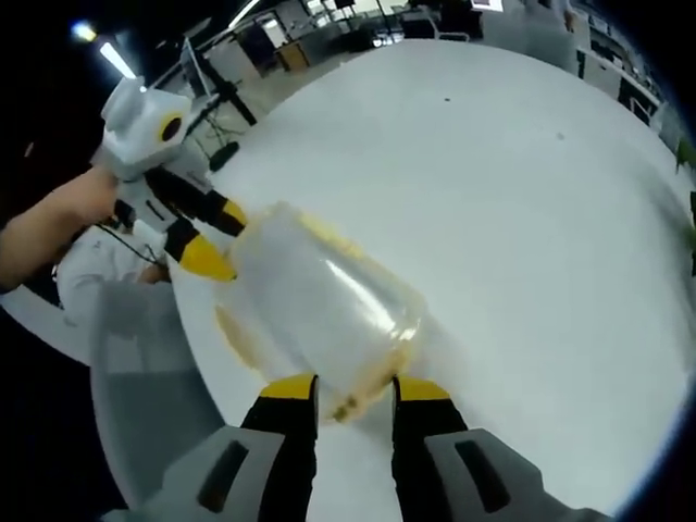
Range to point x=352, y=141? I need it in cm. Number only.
32.7
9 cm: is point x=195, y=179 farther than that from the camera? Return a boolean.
true
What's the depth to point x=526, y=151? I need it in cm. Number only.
21.6
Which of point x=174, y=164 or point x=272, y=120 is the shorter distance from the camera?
point x=174, y=164
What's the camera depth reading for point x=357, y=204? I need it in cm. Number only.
26.8
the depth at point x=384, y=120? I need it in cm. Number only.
32.9
